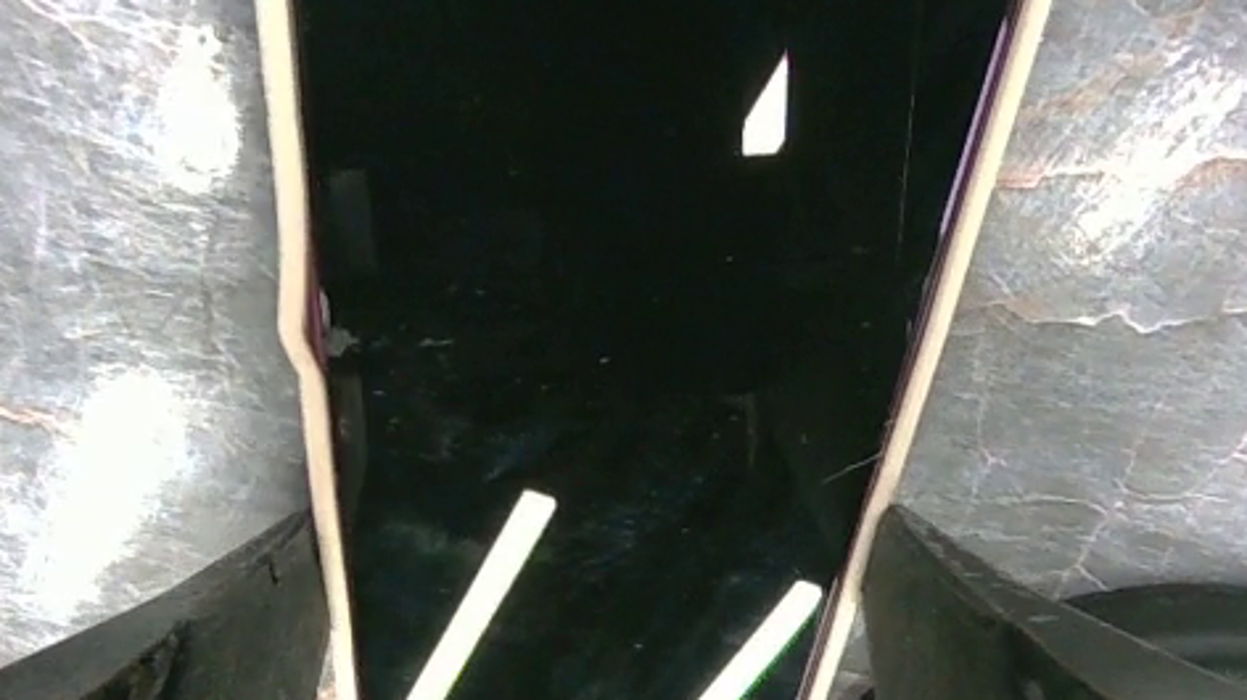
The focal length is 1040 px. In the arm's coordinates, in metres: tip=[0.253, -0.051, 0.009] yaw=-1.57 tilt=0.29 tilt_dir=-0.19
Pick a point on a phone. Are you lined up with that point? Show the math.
Phone: pixel (643, 56)
Spot straight below the gripper: (597, 535)
Error right in the image: about 0.005 m
Error up in the image: about 0.070 m
Image right, in the arm's axes = (cos(yaw), sin(yaw)) = (cos(-1.57), sin(-1.57)) = (0.001, -1.000)
Image up, in the arm's axes = (-sin(yaw), cos(yaw)) = (1.000, 0.001)
Move = error right * image right + error up * image up = 0.005 * (0.001, -1.000) + 0.070 * (1.000, 0.001) = (0.070, -0.005) m
Goal = tip + move = (0.253, -0.051) + (0.070, -0.005) = (0.323, -0.056) m
Length of the move = sqrt(0.070^2 + (-0.005)^2) = 0.070 m
Lined up (within 0.02 m)? 0.070 >= 0.02, so no
